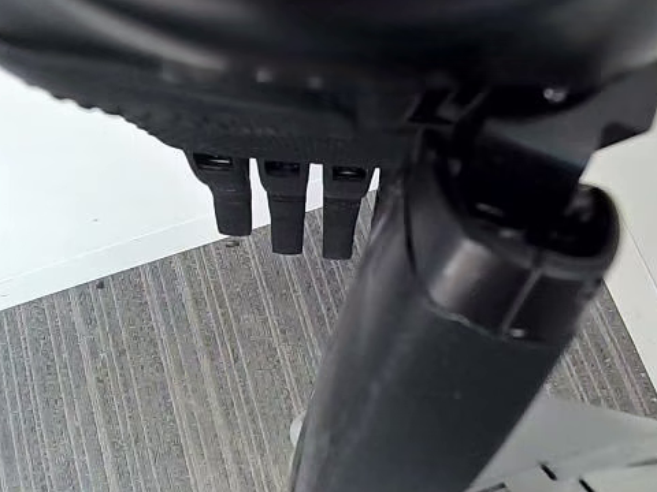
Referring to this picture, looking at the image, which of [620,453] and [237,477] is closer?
[620,453]

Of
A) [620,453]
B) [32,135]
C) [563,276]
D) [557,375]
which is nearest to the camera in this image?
[563,276]

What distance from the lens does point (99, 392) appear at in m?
0.637

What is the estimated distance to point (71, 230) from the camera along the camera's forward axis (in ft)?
1.876

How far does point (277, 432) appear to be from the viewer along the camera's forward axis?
0.600 metres

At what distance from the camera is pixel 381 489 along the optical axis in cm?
7.3

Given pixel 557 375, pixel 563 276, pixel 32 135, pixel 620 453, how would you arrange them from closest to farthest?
1. pixel 563 276
2. pixel 620 453
3. pixel 32 135
4. pixel 557 375

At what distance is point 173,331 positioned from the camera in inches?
25.31

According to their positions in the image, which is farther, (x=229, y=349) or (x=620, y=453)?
(x=229, y=349)

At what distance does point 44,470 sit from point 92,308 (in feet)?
0.793

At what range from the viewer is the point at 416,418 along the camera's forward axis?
6.0 centimetres

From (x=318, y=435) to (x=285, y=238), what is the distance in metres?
0.096

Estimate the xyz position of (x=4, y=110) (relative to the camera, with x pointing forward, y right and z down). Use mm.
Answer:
(395, -286, -120)

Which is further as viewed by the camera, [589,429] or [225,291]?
[225,291]

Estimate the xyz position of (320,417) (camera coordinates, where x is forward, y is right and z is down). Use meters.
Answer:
(0.074, -0.001, 0.031)

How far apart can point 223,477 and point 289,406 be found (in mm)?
133

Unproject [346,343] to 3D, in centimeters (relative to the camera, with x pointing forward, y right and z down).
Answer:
(6.6, 0.3, 1.6)

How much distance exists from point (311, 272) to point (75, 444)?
425 mm

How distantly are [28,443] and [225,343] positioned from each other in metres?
0.322

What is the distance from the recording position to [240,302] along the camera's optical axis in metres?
0.641

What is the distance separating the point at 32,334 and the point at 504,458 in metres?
0.755

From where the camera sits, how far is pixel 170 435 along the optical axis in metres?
0.612

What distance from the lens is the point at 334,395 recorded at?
0.225 ft
